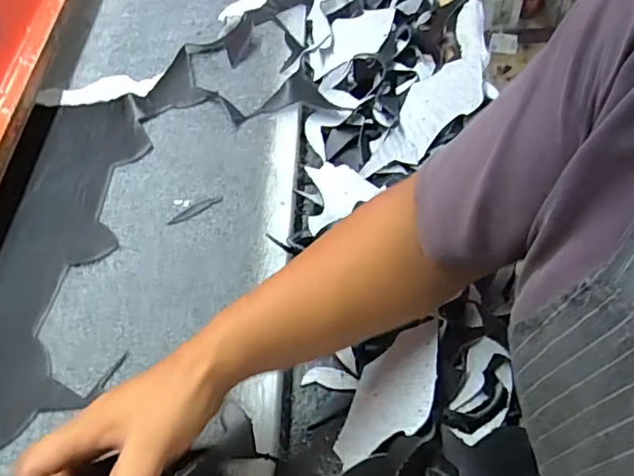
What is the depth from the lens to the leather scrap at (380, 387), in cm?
45.8
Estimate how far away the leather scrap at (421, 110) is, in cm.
63.3
